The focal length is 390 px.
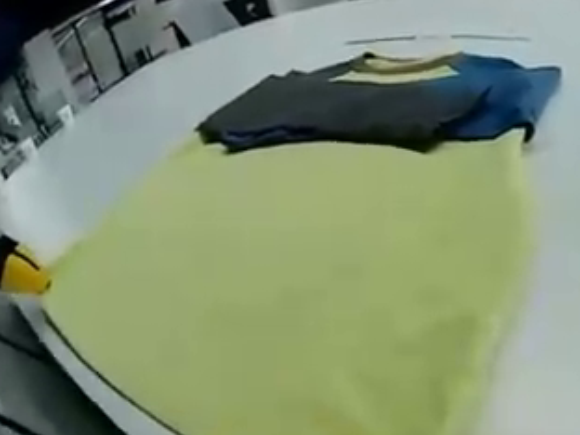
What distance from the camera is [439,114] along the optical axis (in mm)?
266

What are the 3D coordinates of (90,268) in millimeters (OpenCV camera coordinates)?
(-172, 33, 300)

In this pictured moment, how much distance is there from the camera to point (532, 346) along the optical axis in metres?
0.119

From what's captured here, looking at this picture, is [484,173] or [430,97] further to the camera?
[430,97]

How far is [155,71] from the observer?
54.90 inches

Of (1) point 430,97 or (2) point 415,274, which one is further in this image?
(1) point 430,97

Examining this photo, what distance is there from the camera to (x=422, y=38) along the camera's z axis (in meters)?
0.516

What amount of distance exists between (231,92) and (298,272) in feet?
1.502

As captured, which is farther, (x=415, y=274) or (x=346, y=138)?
(x=346, y=138)

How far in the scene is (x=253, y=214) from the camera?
0.256 metres

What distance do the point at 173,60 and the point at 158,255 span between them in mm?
1377

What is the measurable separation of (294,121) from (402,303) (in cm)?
22.3

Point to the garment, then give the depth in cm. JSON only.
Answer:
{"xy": [303, 281], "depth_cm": 18.9}

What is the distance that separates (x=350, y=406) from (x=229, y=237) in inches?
5.63

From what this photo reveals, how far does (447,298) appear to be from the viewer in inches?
5.87

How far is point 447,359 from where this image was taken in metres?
0.127

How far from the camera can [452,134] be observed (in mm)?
251

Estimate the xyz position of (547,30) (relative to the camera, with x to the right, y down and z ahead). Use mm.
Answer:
(343, -298, 440)
